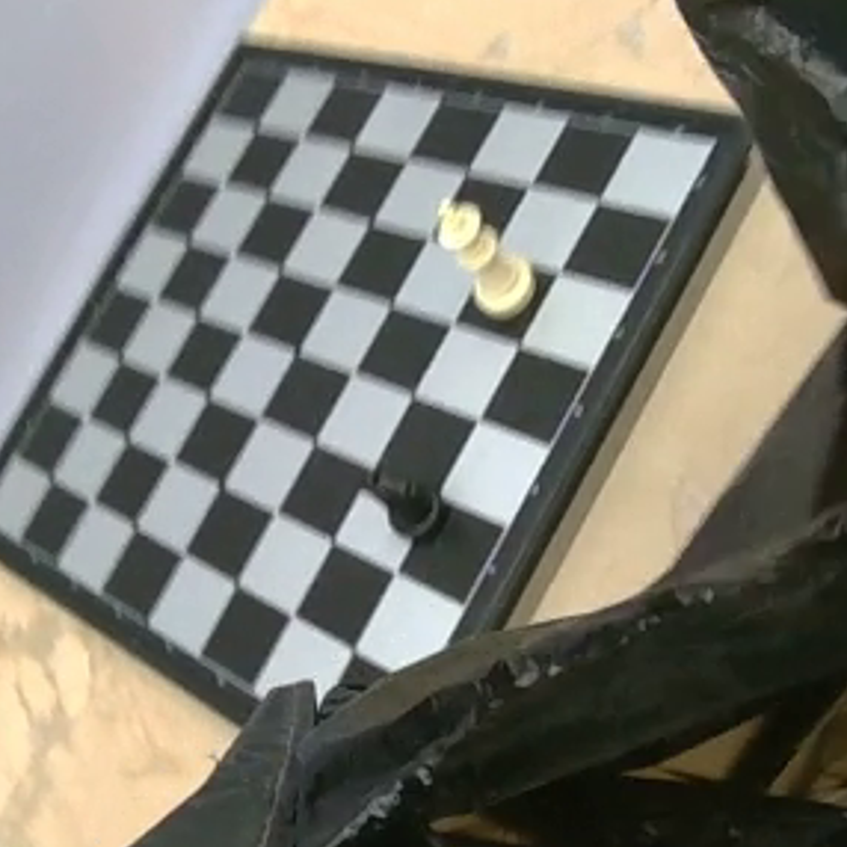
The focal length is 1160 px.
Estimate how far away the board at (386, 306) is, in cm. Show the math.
True size ~ 31.2 cm
Edge pixels: (169, 677), (516, 84)
Size in the image = sqrt((516 - 169)**2 + (677 - 84)**2) = 687 px
Distance from the camera = focal length * true size / size in the image = 1160 * 31.2 / 687 = 52.7 cm
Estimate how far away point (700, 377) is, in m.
0.457
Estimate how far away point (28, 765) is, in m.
0.559
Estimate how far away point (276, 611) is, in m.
0.492
